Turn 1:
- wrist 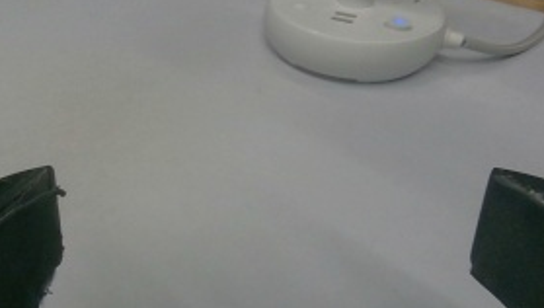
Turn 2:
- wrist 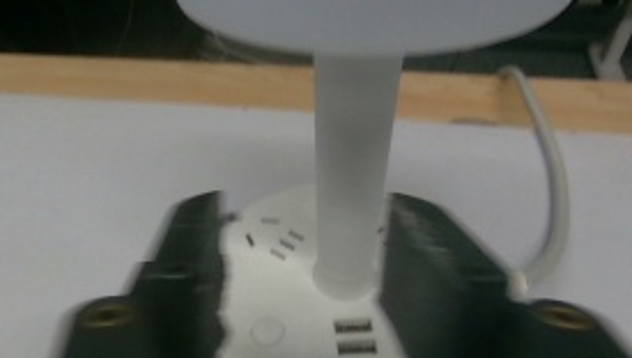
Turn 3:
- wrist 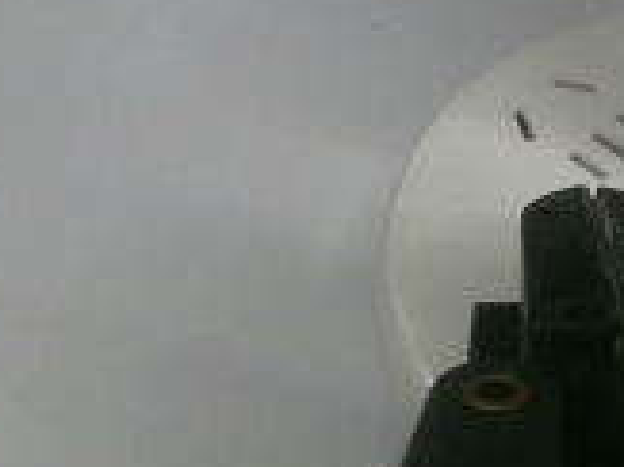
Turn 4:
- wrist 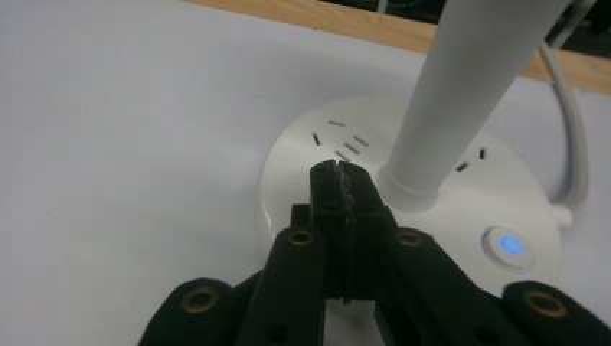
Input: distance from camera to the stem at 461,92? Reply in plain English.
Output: In this image, the depth of the stem at 461,92 is roughly 7.9 cm.
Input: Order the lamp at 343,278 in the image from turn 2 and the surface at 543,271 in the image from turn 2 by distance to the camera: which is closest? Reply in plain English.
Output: Of the two, the lamp at 343,278 in the image from turn 2 and the surface at 543,271 in the image from turn 2, the one nearest the camera is the lamp at 343,278 in the image from turn 2.
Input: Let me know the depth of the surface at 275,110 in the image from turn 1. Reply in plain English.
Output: From where the picture was taken, the surface at 275,110 in the image from turn 1 is about 24.6 cm away.
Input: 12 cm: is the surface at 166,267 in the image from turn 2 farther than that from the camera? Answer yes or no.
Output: no
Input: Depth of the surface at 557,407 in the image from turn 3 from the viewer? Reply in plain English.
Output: Measured from the camera, the surface at 557,407 in the image from turn 3 is 6.6 cm away.
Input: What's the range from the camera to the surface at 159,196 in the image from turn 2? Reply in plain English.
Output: The z-distance from the camera to the surface at 159,196 in the image from turn 2 is 27.3 cm.
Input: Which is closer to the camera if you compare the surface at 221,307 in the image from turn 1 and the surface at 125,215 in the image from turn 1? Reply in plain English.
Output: Of the surface at 221,307 in the image from turn 1 and the surface at 125,215 in the image from turn 1, the shallower in depth is the surface at 221,307 in the image from turn 1.
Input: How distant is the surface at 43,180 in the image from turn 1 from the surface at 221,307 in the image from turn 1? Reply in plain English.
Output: Measured point to point, the surface at 221,307 in the image from turn 1 and the surface at 43,180 in the image from turn 1 are 9.5 cm apart.
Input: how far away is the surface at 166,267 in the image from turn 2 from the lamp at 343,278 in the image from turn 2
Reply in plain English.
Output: Measured in 3D, the distance from the lamp at 343,278 in the image from turn 2 to the surface at 166,267 in the image from turn 2 is 11.5 cm.
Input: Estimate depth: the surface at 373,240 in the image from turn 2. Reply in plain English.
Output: The z-distance from the camera to the surface at 373,240 in the image from turn 2 is 17.8 cm.
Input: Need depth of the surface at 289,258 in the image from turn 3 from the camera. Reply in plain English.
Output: From the lens, the surface at 289,258 in the image from turn 3 is about 17.1 cm away.
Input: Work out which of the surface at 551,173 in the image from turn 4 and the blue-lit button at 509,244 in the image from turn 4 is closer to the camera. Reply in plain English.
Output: Of the surface at 551,173 in the image from turn 4 and the blue-lit button at 509,244 in the image from turn 4, the one in front from the camera's view is the blue-lit button at 509,244 in the image from turn 4.
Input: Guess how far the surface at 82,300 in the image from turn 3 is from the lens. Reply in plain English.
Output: The surface at 82,300 in the image from turn 3 has a depth from the camera of 17.4 cm.
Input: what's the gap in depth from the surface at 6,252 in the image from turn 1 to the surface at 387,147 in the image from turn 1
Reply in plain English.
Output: Taking the surface at 6,252 in the image from turn 1 as the reference, the surface at 387,147 in the image from turn 1 is farther away by 16.6 cm.
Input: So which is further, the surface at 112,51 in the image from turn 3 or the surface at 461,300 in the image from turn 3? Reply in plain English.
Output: Ranking the surface at 112,51 in the image from turn 3 and the surface at 461,300 in the image from turn 3 by depth, the farther comes out as the surface at 112,51 in the image from turn 3.
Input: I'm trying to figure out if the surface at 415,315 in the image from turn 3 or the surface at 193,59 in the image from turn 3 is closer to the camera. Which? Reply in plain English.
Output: In the depth comparison of the surface at 415,315 in the image from turn 3 and the surface at 193,59 in the image from turn 3, the closer one is the surface at 415,315 in the image from turn 3.
